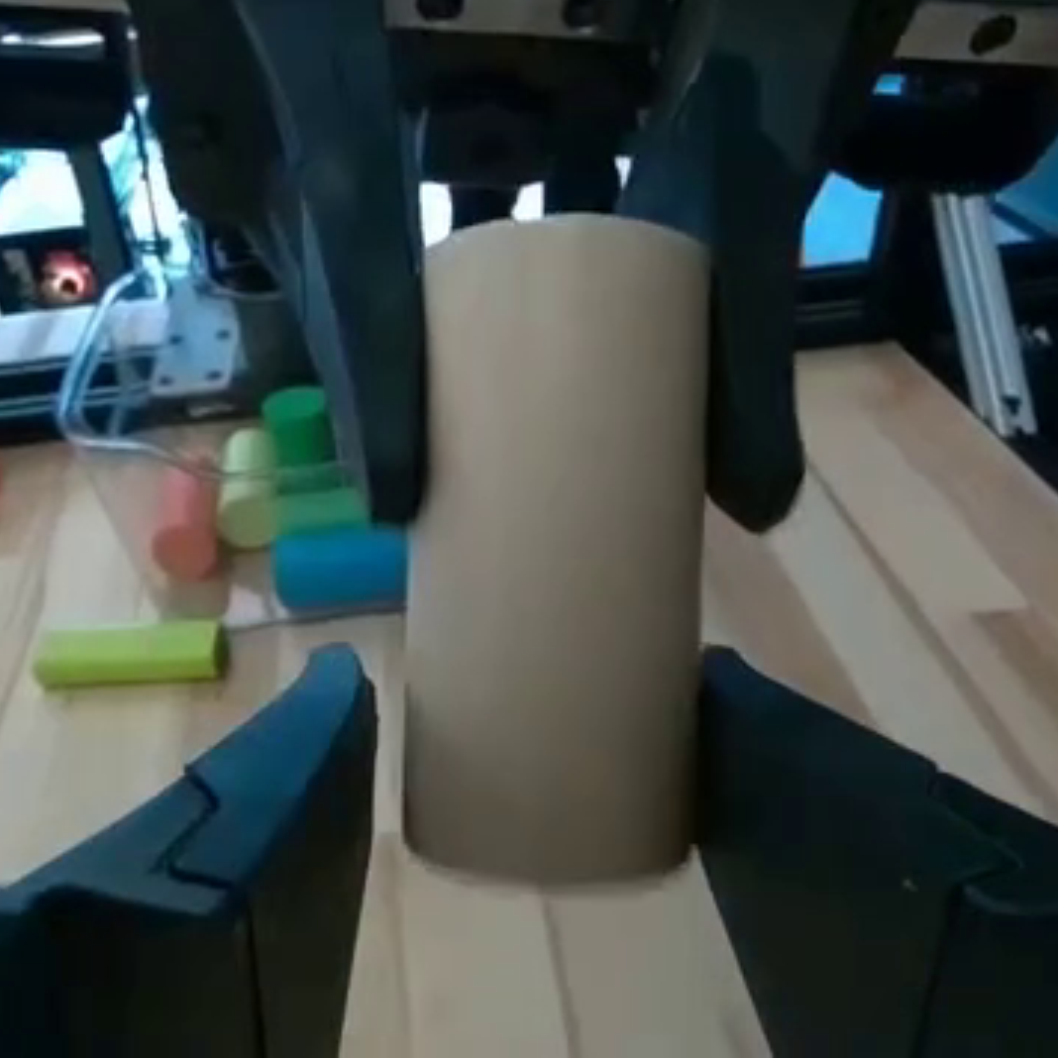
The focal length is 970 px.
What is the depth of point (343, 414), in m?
0.099
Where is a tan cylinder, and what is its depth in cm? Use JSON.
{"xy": [554, 631], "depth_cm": 8.6}
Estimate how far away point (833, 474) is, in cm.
47.4
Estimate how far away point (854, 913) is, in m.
0.069
